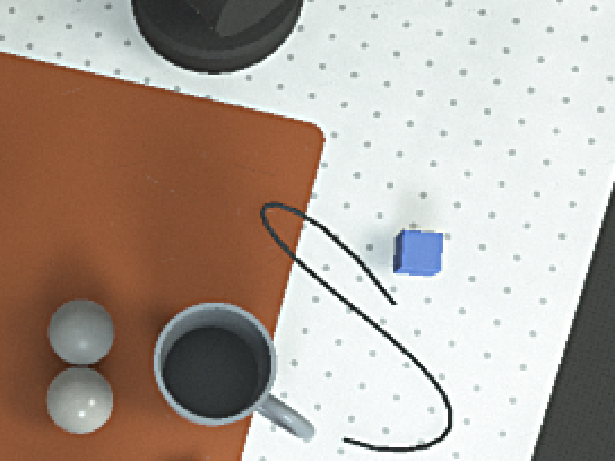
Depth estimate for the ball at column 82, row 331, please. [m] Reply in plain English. By my estimate, the ball at column 82, row 331 is 0.572 metres from the camera.
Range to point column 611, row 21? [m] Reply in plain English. From the viewpoint of this photo, point column 611, row 21 is 0.702 metres away.
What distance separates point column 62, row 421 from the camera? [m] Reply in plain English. The photo places point column 62, row 421 at a depth of 0.566 metres.
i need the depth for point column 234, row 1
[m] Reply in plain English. The distance from the camera to point column 234, row 1 is 0.553 metres.
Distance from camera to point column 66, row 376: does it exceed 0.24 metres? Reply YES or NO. YES
